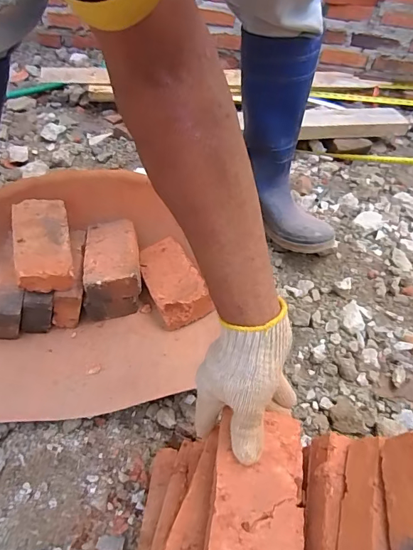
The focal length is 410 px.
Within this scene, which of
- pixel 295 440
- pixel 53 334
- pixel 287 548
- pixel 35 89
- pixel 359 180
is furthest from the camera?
pixel 35 89

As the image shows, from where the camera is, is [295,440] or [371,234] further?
[371,234]

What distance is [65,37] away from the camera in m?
1.357

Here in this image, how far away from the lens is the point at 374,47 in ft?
4.364

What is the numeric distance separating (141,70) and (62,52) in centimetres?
134.8

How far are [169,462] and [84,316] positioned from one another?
26.0cm

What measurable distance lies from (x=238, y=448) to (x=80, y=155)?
0.840 m

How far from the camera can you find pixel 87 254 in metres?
0.648

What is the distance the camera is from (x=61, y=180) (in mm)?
697

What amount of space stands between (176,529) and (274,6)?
607 millimetres

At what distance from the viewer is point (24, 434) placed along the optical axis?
551 millimetres

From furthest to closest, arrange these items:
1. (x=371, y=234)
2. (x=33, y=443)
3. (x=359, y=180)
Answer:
(x=359, y=180)
(x=371, y=234)
(x=33, y=443)

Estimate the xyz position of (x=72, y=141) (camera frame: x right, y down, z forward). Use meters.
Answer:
(-0.344, -0.345, 1.037)

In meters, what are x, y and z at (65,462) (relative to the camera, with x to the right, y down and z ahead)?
(-0.182, 0.240, 0.535)

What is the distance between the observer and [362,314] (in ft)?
2.402

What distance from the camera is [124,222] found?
0.702 meters

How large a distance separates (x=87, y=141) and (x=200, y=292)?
640 millimetres

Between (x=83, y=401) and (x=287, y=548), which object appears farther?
(x=83, y=401)

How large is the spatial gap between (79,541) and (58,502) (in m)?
0.052

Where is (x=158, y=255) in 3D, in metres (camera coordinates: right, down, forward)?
(-0.081, -0.035, 0.696)

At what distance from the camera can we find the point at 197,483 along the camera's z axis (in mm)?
398

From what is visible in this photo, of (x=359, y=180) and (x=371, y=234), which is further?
(x=359, y=180)

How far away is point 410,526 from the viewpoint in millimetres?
290
